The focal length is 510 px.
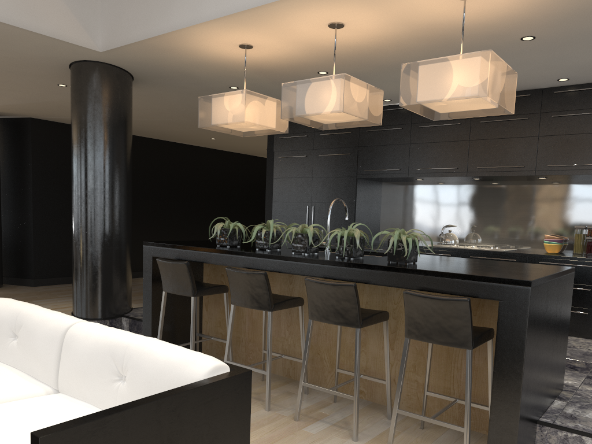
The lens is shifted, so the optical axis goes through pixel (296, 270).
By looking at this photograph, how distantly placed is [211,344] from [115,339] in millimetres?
2613

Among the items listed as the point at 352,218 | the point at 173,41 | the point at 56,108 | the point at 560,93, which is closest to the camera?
the point at 173,41

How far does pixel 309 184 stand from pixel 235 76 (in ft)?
7.11

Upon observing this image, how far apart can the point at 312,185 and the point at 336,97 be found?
11.8 ft

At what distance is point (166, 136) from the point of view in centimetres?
974

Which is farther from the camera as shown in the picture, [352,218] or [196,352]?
[352,218]

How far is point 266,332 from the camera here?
4.35m

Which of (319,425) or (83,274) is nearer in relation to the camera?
(319,425)

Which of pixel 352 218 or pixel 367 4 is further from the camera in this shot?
pixel 352 218

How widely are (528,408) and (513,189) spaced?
4.03 m

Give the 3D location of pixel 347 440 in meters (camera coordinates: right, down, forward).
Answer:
(0.31, 1.03, 3.09)

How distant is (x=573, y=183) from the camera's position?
5703 mm

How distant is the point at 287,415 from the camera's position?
343cm

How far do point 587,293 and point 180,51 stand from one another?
4514 mm

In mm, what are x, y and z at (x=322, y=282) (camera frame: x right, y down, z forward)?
(160, 70, 3097)

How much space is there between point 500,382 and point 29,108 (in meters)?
7.52

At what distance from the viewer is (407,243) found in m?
3.13

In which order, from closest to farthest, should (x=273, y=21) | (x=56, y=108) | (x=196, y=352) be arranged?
(x=196, y=352)
(x=273, y=21)
(x=56, y=108)

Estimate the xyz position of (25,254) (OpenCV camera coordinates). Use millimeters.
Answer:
(-4477, -278, 8436)

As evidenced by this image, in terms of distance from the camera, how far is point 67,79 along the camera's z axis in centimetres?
564

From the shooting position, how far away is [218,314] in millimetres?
4699

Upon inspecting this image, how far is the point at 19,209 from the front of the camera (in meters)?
8.38

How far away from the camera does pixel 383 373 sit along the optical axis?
3684 millimetres
